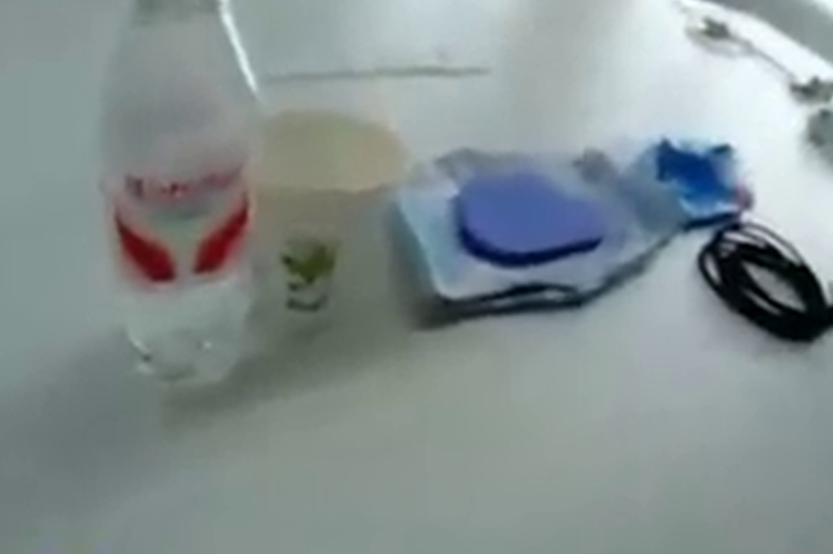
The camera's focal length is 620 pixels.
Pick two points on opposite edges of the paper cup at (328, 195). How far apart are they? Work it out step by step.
Real size: about 9.4 cm
Endpoints: (316, 320), (337, 113)
Apparent size = sqrt((337 - 316)^2 + (320 - 113)^2) = 208 px
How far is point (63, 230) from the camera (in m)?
0.289
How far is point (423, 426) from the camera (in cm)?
26.2
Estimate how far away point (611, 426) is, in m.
0.288
